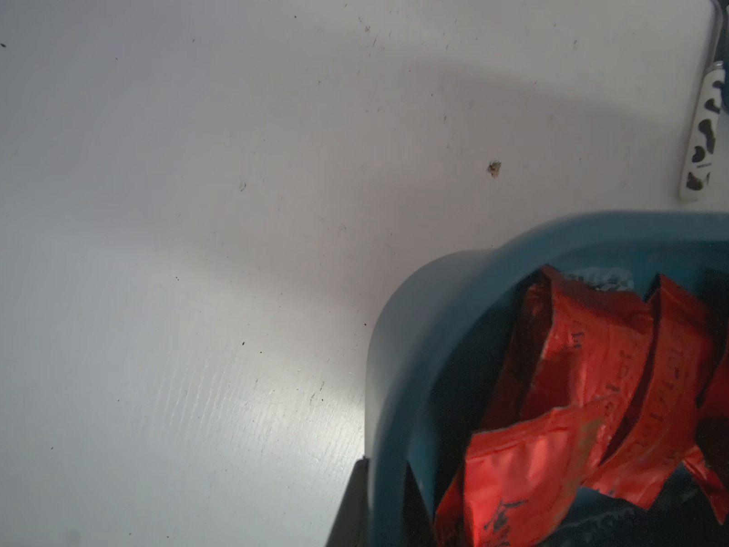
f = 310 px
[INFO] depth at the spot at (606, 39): 22.1 centimeters
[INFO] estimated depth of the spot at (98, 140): 17.6 centimeters
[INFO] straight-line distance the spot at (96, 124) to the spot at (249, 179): 9.3 centimeters
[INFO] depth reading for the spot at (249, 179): 19.0 centimeters
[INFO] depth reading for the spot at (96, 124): 17.5 centimeters
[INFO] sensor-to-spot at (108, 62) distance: 17.6 centimeters
